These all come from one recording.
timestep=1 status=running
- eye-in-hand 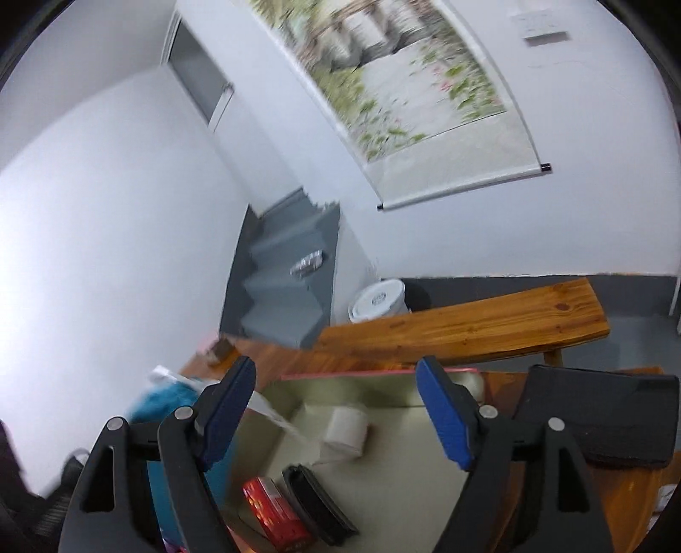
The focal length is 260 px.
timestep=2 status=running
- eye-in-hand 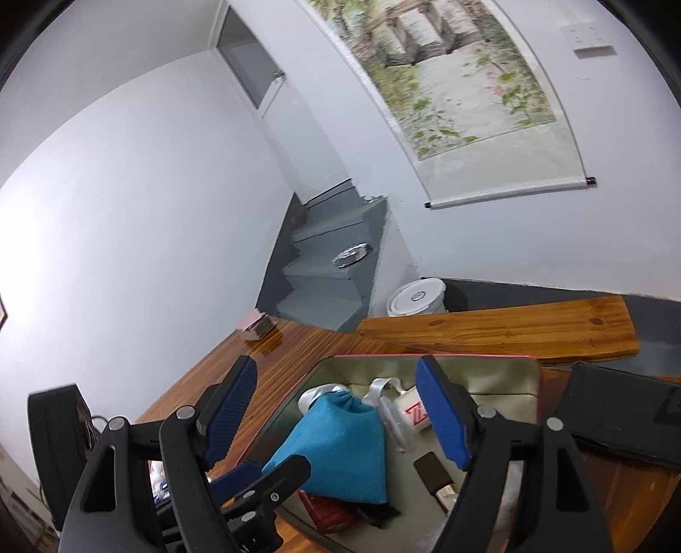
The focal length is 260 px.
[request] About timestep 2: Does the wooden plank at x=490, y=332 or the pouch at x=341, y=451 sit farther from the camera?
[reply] wooden plank
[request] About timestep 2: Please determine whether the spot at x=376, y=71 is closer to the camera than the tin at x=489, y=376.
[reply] no
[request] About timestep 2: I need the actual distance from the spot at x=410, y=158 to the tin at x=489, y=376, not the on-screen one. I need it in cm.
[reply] 109.3
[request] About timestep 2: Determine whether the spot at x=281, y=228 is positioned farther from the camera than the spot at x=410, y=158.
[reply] yes
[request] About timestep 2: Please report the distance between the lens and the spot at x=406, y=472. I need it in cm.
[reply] 17.9
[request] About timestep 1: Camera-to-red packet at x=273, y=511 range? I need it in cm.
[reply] 15.9
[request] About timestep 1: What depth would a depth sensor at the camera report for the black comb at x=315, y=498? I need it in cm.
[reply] 16.6
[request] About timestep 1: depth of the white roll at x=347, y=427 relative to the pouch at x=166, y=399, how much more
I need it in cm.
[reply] 7.2
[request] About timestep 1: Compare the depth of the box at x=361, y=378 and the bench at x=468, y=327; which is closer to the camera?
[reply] box
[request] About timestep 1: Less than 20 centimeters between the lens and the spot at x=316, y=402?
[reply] no
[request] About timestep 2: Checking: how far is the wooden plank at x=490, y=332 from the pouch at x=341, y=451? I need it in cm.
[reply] 64.9
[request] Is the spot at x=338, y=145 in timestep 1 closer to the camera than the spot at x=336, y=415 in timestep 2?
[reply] no
